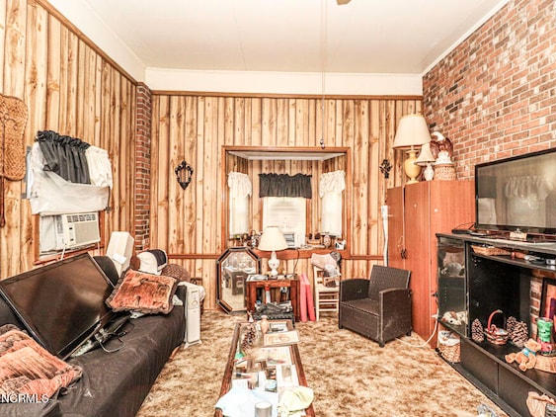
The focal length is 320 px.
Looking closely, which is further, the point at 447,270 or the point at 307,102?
the point at 307,102

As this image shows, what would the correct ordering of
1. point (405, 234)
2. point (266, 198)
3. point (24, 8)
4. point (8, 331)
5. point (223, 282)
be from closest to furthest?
point (8, 331) < point (24, 8) < point (405, 234) < point (223, 282) < point (266, 198)

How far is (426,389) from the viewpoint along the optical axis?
100 inches

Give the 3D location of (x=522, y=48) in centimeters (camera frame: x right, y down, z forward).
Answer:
(209, -136, 274)

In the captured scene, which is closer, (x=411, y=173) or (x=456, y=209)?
(x=456, y=209)

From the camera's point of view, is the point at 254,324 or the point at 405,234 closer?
the point at 254,324

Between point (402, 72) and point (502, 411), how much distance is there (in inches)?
159

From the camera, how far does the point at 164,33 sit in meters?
3.50

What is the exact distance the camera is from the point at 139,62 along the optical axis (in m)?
4.19

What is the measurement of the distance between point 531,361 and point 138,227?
4108mm

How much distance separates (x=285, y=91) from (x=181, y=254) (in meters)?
2.73

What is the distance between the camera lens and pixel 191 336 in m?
3.25

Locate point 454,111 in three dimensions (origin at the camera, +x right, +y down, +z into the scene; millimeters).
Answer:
(2090, -1150, 3787)

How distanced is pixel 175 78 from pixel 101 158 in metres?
1.86

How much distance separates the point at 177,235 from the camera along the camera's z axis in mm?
4493

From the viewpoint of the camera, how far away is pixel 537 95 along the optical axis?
2.59 metres

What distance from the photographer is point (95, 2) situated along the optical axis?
295cm

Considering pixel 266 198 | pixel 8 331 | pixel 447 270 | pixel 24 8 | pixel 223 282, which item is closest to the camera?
pixel 8 331

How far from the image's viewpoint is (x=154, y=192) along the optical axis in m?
4.47

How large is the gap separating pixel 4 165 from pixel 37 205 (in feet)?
1.27

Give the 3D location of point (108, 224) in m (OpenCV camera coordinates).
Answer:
(-1.85, 0.18, 3.46)

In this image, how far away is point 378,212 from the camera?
181 inches

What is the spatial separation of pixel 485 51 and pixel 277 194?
3.50 meters
